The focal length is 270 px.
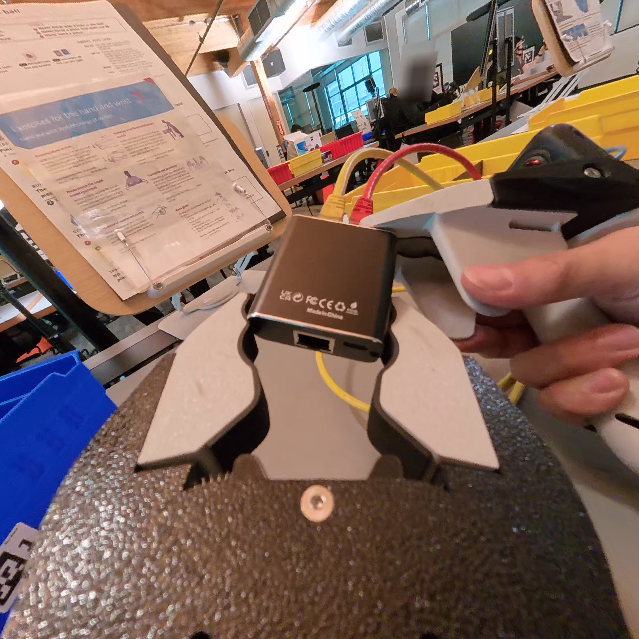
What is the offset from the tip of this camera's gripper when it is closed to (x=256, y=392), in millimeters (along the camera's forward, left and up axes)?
(-68, 17, -31)

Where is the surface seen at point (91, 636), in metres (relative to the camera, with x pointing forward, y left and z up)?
(0.036, 0.030, -0.042)

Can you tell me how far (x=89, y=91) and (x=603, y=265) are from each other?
0.595m

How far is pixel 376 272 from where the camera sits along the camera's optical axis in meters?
0.110

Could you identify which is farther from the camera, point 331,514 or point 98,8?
point 98,8

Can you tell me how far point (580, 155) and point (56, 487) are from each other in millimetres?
435

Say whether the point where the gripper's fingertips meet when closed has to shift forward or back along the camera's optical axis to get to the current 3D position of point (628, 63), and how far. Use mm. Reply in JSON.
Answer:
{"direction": "forward", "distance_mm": 3840}

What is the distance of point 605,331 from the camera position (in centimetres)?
10.7

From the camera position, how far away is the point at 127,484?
0.055 meters

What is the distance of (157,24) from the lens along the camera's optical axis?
14.021ft

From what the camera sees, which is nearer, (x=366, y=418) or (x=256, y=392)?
(x=256, y=392)

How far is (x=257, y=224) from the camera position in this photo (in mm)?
445

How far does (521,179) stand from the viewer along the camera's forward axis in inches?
4.26

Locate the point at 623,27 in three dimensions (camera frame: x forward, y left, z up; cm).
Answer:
(420.5, -476.3, 458.5)

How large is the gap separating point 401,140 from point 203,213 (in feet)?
12.440

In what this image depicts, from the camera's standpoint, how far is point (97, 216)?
35.4 centimetres

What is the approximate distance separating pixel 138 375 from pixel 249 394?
412 millimetres

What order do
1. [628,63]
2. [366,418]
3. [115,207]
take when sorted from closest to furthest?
[366,418]
[115,207]
[628,63]

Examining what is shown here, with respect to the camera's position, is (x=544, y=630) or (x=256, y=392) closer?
(x=544, y=630)

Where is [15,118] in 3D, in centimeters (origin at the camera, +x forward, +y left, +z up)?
(33.8, 38.4, 25.3)

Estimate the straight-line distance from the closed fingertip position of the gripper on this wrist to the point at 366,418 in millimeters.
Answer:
122

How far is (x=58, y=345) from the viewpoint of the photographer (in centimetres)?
135.0

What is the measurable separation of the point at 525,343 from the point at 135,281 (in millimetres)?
415

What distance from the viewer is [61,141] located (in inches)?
13.89

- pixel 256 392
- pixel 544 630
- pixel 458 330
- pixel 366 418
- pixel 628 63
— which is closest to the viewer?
pixel 544 630

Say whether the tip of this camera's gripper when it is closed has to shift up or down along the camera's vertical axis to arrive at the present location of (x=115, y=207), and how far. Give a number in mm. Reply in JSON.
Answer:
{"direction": "up", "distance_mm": 142}

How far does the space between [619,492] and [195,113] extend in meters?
0.634
